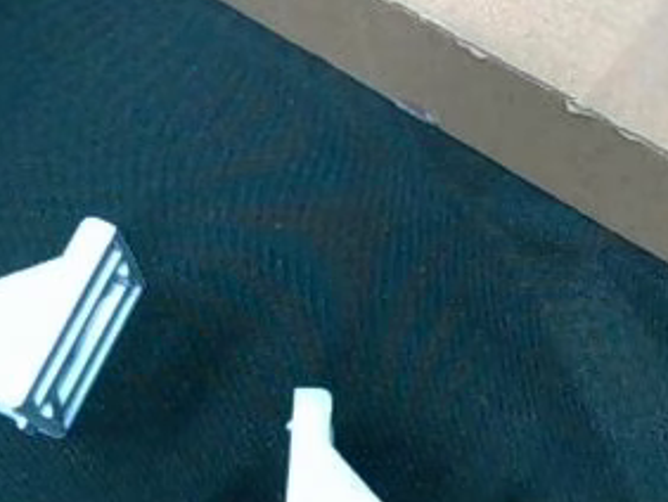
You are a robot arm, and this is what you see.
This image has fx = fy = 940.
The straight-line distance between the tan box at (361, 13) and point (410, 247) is 5.5 centimeters.
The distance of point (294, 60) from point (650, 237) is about 9.6 centimeters.
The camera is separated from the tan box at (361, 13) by 20.5 centimeters.
